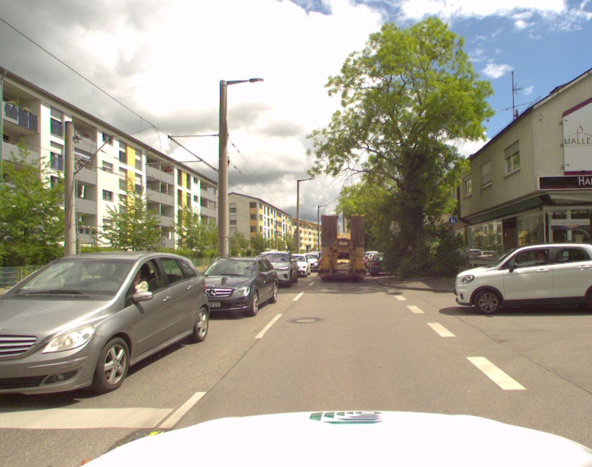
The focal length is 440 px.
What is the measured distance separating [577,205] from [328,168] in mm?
14681

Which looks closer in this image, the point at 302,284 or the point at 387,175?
the point at 302,284

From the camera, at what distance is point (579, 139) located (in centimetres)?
1552

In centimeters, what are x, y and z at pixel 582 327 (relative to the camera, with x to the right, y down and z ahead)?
(529, 171, 758)

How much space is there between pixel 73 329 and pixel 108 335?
1.15 ft

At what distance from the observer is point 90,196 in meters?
42.8

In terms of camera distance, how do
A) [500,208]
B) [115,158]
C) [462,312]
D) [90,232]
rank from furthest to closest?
[115,158]
[90,232]
[500,208]
[462,312]

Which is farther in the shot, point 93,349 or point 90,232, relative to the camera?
point 90,232

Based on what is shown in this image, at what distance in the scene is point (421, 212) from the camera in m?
22.1

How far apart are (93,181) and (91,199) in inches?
62.2

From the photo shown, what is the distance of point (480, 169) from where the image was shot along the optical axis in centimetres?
2282

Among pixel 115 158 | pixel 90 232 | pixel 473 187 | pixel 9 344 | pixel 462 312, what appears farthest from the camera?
pixel 115 158

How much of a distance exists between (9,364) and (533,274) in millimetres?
9422

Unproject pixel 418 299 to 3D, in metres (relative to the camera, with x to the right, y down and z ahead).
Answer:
(3.95, 2.07, 13.67)

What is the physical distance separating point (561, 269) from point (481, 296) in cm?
181

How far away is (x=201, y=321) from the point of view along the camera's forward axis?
26.2ft

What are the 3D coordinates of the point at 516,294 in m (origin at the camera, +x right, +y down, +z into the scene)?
(5.02, 1.36, 9.51)

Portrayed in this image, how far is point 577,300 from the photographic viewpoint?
356 inches

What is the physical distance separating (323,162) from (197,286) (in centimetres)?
2097

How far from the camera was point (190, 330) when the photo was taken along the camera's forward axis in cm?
750

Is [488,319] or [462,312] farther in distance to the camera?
[462,312]

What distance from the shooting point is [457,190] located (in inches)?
1080

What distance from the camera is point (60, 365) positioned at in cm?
475
